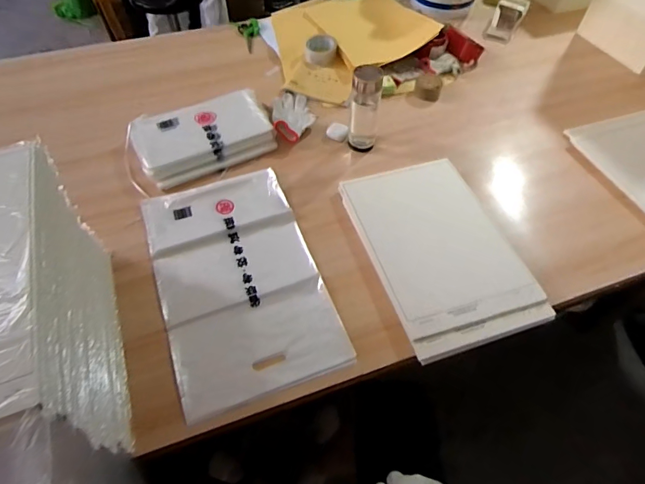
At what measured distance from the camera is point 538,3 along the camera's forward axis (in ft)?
4.752

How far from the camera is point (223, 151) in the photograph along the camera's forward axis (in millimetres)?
947

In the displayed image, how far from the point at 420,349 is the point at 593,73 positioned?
41.37 inches

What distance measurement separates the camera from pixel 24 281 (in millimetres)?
433

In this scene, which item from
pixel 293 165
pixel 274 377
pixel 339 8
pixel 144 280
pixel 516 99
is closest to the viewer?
pixel 274 377

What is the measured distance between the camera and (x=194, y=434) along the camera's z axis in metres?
0.596

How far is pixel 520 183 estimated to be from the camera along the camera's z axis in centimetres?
93.7

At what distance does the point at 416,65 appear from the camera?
1.174m

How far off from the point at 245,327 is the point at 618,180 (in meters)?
0.918

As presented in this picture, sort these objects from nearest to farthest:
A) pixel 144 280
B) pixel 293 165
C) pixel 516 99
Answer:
1. pixel 144 280
2. pixel 293 165
3. pixel 516 99

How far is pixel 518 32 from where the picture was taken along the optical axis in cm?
132.7

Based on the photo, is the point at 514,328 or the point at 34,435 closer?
the point at 34,435

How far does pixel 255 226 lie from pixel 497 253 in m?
0.485

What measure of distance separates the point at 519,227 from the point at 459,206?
0.145m

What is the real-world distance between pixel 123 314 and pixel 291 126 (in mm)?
578

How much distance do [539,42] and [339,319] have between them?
3.829 feet

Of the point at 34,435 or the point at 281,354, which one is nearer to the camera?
the point at 34,435

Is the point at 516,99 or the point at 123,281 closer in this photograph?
the point at 123,281

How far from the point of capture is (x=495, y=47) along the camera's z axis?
126.6 cm

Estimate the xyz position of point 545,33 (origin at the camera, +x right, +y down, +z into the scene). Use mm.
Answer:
(730, -680, 1323)

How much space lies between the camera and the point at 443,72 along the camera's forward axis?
1172mm

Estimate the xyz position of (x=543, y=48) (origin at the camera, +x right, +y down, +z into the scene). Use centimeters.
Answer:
(69.3, -60.6, 126.8)

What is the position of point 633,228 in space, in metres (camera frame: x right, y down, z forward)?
(0.649, -0.029, 0.846)
